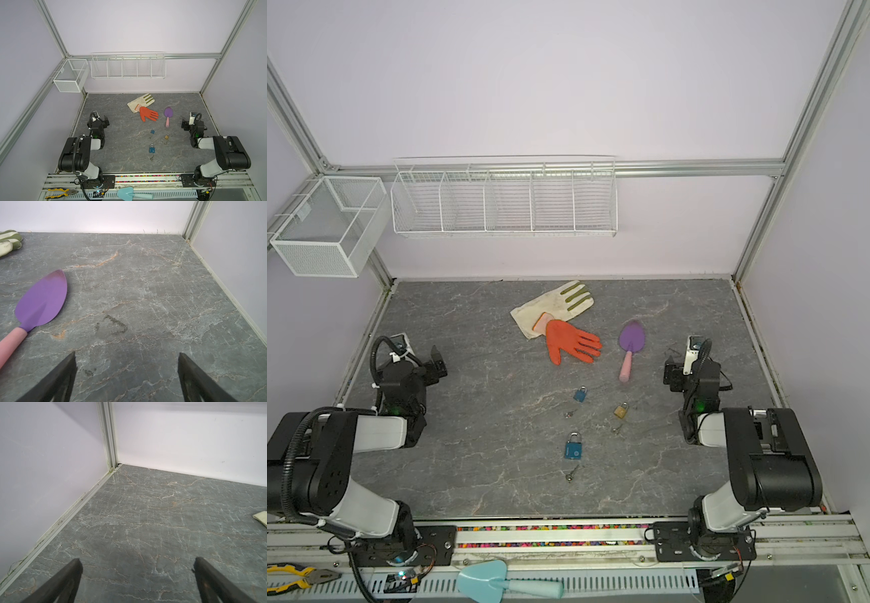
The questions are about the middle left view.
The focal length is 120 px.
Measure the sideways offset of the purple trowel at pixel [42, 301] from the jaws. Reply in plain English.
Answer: Seen from the wrist camera, the purple trowel at pixel [42, 301] is offset from the fingertips by 0.138 meters to the left.
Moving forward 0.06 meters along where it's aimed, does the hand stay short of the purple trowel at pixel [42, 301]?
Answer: yep
